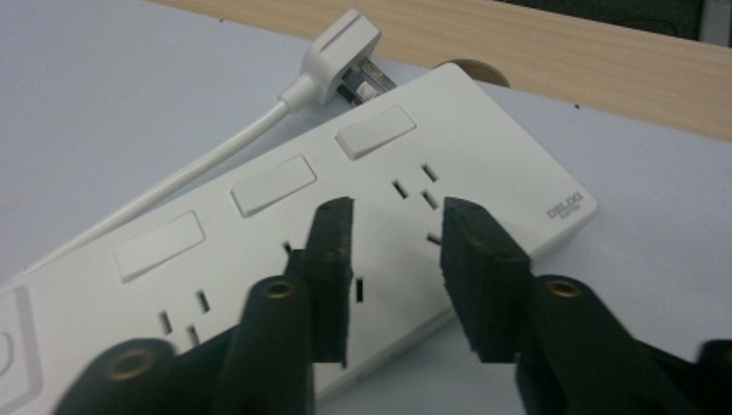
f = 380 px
1. does the camera sit more than 6 cm from the power strip at (x=283, y=225)
(Y/N)
Y
2. How much more remote from the camera is the spot at pixel (x=544, y=229) than the spot at pixel (x=326, y=218)? I need it in centimeters. Roughly is fine. Tell me briefly.
About 4 cm.
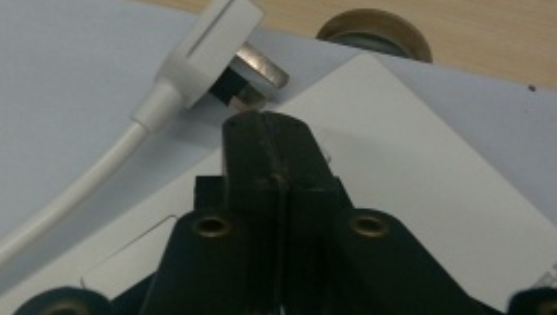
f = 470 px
3. does the camera sit more than 4.6 cm from the spot at pixel (x=305, y=168)
(Y/N)
Y
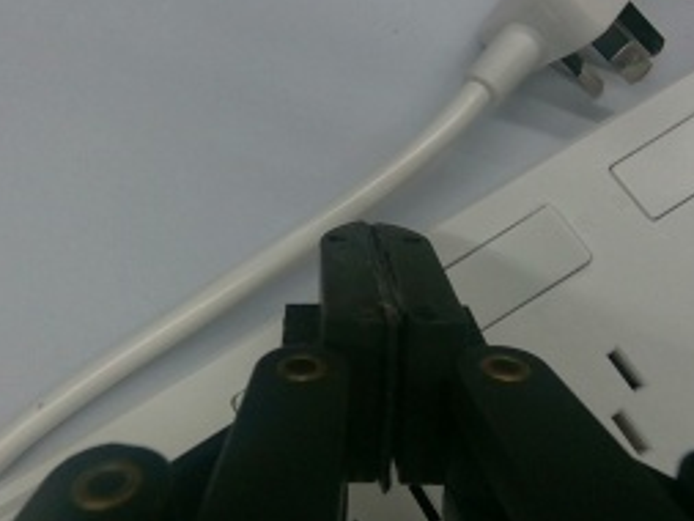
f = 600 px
4. does the camera sit more than 20 cm from the flat switch at (x=519, y=261)
(Y/N)
N
